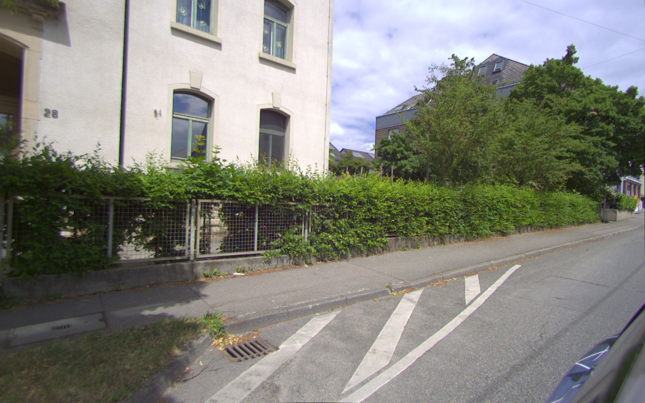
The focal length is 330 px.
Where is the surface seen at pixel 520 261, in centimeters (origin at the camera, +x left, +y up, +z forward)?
(-489, -150, 807)

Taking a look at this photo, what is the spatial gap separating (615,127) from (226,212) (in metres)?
22.4

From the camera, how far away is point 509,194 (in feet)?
41.1

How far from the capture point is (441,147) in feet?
35.3

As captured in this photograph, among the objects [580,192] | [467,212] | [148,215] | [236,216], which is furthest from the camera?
[580,192]

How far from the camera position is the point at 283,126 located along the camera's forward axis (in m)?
11.8

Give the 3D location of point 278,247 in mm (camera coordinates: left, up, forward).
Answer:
(774, -954, 6610)

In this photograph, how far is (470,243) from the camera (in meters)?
9.91

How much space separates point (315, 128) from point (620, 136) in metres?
19.9

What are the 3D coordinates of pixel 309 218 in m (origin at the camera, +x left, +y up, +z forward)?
(0.18, -0.41, 6.95)

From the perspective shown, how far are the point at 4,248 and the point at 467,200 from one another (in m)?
11.1

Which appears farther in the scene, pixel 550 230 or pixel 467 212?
pixel 550 230

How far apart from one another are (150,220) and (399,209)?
21.4 feet

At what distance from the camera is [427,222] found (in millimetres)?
9548

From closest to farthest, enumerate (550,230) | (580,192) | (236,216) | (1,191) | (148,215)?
(1,191)
(148,215)
(236,216)
(550,230)
(580,192)

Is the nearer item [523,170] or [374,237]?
[374,237]

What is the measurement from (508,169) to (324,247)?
13676mm

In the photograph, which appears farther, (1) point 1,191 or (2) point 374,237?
(2) point 374,237

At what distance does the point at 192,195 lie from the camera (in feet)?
18.7

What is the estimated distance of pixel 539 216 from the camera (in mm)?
14447

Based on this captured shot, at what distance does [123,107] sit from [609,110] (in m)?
26.5

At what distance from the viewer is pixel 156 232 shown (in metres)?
5.94

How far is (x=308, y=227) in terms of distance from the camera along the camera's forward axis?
7053 mm
